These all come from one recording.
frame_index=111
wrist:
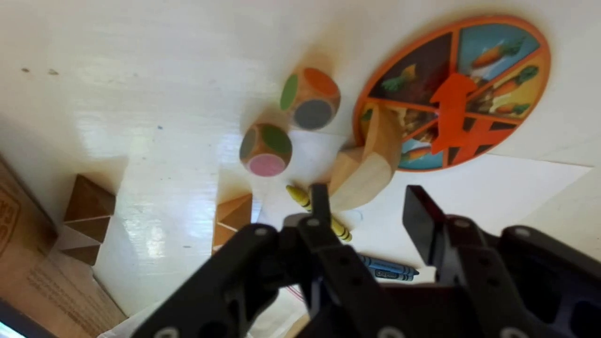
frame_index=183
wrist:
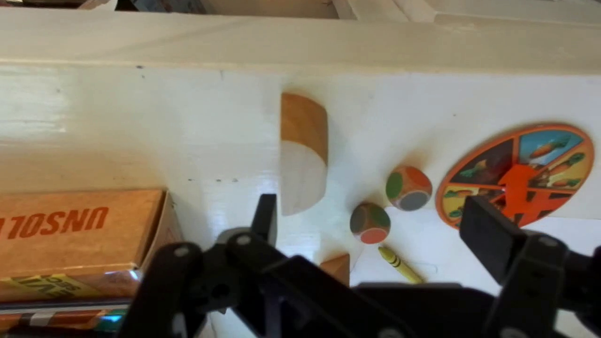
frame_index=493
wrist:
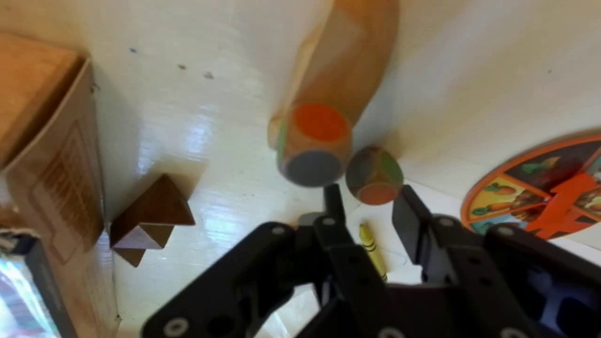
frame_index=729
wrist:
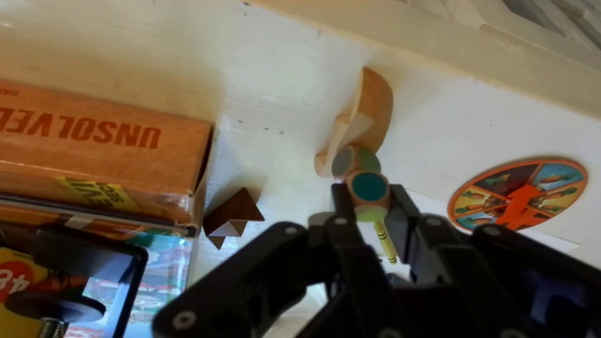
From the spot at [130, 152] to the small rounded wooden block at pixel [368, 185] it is 0.117 metres.
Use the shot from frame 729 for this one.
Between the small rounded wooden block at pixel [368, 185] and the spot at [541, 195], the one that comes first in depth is the small rounded wooden block at pixel [368, 185].
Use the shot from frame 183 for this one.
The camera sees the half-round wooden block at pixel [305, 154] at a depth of 0.164 metres.
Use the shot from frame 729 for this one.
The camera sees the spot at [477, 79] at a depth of 0.178 metres.
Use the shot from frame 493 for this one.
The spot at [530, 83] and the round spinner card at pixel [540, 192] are 0.072 metres apart.
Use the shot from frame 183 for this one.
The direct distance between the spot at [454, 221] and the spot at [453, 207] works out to 0.016 metres.
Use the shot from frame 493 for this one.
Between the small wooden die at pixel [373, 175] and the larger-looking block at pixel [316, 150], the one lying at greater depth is the small wooden die.
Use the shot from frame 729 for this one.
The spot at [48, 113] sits 0.169 metres from the camera.
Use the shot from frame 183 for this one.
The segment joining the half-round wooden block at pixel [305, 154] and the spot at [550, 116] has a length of 0.137 metres.
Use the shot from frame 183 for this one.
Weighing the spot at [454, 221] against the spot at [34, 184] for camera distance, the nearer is the spot at [34, 184].
